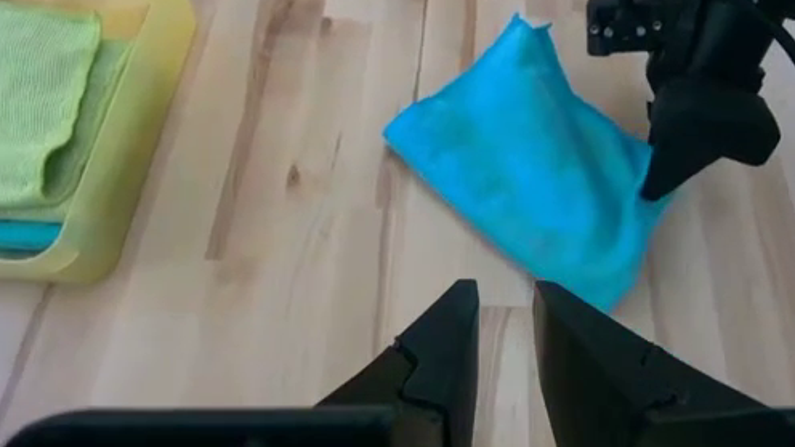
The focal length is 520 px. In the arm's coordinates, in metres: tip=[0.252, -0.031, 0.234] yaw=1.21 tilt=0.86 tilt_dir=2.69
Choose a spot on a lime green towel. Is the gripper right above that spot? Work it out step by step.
Lime green towel: at (18, 48)
Where the gripper would land: (439, 428)
Error right in the image ≈ -0.281 m
Error up in the image ≈ 0.218 m
Image right, in the arm's axes = (cos(yaw), sin(yaw)) = (cos(1.21), sin(1.21)) = (0.353, 0.936)
Image up, in the arm's axes = (-sin(yaw), cos(yaw)) = (-0.936, 0.353)
Move = error right * image right + error up * image up = -0.281 * (0.353, 0.936) + 0.218 * (-0.936, 0.353) = (-0.303, -0.186) m
Goal = tip + move = (0.252, -0.031) + (-0.303, -0.186) = (-0.051, -0.217) m
Distance to move = sqrt((-0.303)^2 + (-0.186)^2) = 0.356 m
Lined up (within 0.02 m)? 0.356 >= 0.02, so no
